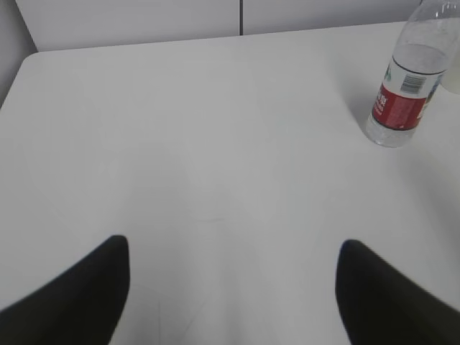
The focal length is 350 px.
### What depth would a depth sensor at the camera report for the bottle at 427,44? Answer in a sentence.
As far as I can tell, the bottle at 427,44 is 14.9 in from the camera.

### What lateral offset separates the bottle at 427,44 from the gripper's fingertips? Answer in a sentence.
Measured left/right from the fingertips, the bottle at 427,44 sits 8.0 in to the right.

